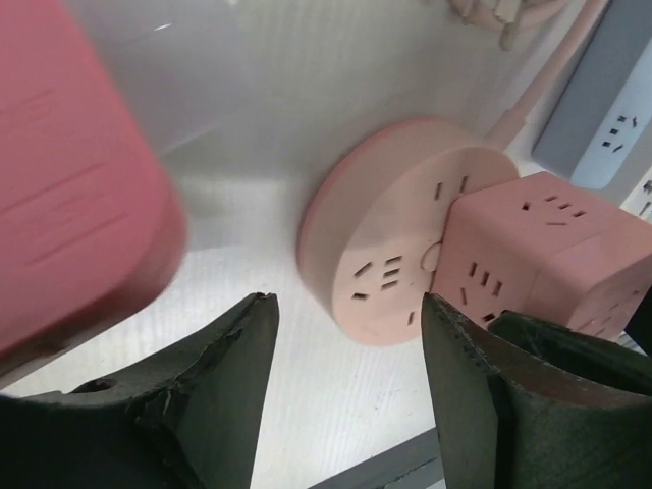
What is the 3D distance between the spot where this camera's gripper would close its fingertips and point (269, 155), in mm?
56

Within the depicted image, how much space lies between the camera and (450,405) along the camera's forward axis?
0.338ft

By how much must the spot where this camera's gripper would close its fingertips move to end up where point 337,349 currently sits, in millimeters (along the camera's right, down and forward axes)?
(-1, 36, 86)

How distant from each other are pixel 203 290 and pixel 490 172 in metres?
0.12

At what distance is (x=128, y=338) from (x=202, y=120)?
0.277ft

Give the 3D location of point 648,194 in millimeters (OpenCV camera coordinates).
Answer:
(198, -31, 258)

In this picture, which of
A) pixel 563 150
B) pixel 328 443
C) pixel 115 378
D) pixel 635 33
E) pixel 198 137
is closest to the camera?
pixel 115 378

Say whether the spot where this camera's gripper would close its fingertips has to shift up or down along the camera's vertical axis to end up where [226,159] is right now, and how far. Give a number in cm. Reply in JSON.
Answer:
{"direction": "up", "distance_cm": 4.7}

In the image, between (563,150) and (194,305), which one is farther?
(563,150)

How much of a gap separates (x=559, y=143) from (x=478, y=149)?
0.264 feet

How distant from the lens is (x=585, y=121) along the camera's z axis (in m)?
0.20

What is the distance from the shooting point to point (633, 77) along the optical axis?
18.6cm

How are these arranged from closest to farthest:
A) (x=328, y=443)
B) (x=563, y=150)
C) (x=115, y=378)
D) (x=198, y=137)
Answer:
(x=115, y=378) → (x=198, y=137) → (x=563, y=150) → (x=328, y=443)

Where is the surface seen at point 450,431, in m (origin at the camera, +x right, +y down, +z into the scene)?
(0.030, 0.045, 0.103)

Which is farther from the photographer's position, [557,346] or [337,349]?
[337,349]

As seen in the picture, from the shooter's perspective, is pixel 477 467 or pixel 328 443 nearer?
pixel 477 467

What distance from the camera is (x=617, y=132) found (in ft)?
0.67

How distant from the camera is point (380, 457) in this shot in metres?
0.35

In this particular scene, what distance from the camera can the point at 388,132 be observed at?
16.5 centimetres

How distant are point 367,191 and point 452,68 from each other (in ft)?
0.20

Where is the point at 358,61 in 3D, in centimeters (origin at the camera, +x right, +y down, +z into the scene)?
(1.1, -6.1, 14.7)

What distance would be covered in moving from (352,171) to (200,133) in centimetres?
5.4

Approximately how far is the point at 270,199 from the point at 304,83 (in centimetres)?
4.2

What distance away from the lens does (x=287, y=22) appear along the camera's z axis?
12.9cm

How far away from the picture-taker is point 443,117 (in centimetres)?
17.9

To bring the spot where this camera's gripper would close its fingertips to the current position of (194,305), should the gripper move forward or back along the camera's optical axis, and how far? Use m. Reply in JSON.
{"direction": "forward", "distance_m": 0.021}

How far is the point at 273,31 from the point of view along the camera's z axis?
128 mm
